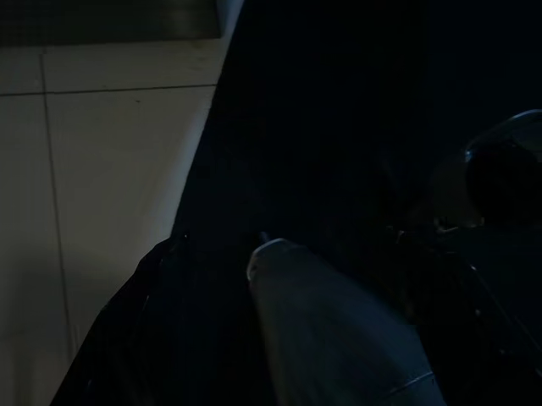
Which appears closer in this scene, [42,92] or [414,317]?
[414,317]

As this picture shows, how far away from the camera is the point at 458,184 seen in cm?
36.9

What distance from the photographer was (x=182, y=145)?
66.0 cm

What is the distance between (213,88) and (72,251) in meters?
0.430

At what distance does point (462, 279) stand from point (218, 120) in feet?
2.054

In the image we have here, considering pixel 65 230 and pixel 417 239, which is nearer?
pixel 417 239

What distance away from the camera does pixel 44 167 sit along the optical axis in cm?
65.3

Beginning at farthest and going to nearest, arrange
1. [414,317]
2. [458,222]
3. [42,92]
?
[42,92], [458,222], [414,317]

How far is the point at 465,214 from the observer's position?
36.8 centimetres

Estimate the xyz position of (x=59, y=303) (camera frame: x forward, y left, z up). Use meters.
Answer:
(0.662, 0.429, -0.206)

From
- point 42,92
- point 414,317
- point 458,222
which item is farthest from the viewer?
point 42,92

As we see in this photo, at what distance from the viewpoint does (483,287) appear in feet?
0.245

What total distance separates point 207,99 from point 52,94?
304 millimetres

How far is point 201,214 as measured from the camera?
67.2 centimetres

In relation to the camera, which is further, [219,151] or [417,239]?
[219,151]

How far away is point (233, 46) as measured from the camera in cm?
66.0

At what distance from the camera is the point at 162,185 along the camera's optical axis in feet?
2.169

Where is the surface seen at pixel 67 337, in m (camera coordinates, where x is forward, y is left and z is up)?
(0.664, 0.415, -0.278)

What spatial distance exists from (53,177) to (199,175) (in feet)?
0.947

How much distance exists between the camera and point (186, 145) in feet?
2.166

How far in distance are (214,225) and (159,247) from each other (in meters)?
0.585

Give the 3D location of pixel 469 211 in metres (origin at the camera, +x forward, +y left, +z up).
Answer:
(0.359, -0.212, -0.011)

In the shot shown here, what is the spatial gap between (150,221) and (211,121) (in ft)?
0.760
